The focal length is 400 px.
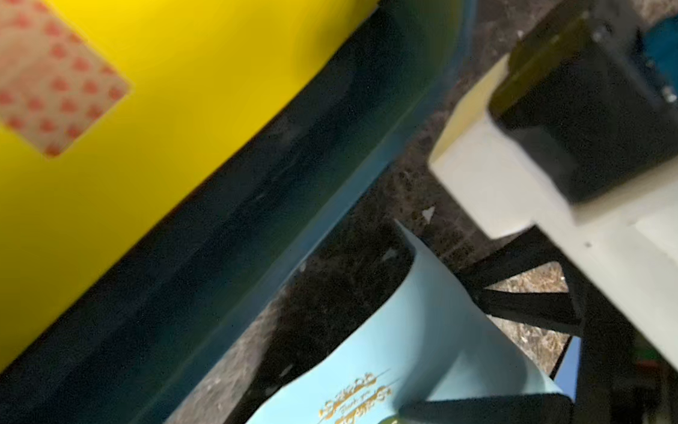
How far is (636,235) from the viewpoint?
7.4cm

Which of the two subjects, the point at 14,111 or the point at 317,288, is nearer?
the point at 14,111

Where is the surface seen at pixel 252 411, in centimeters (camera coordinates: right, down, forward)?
(-3.4, 7.6, 17.0)

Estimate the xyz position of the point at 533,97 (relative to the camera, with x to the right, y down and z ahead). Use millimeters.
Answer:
(34, -19, 66)

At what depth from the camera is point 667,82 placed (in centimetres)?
6.0

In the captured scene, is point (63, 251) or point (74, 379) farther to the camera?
point (74, 379)

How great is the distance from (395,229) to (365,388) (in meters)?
0.067

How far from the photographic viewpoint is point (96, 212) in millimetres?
129

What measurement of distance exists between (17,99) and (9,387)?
0.093 m

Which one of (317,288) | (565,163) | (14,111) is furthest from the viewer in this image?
(317,288)

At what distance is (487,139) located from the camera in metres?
0.074

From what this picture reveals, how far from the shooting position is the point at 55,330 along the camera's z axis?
0.501 feet

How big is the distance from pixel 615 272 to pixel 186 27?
0.122 metres

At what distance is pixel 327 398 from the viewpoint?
16.5cm

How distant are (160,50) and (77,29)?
0.017 m

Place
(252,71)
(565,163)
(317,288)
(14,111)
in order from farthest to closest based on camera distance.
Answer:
(317,288), (252,71), (14,111), (565,163)

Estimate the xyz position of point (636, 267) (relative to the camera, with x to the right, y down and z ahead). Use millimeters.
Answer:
(63, 11, 75)

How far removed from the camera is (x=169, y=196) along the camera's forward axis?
13.9cm

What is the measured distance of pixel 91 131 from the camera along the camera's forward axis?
120 millimetres

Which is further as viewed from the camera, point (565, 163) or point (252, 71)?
point (252, 71)

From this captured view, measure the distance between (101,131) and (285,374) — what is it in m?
0.106

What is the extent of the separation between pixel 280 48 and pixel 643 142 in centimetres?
10.9

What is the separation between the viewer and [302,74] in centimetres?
14.7
